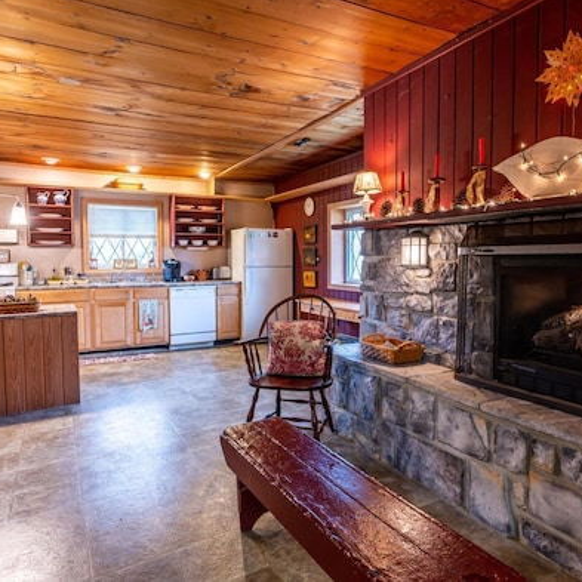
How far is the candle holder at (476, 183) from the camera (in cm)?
228.3
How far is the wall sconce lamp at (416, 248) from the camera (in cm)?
271.5
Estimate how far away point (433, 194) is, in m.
2.570
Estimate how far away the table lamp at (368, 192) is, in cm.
294.3
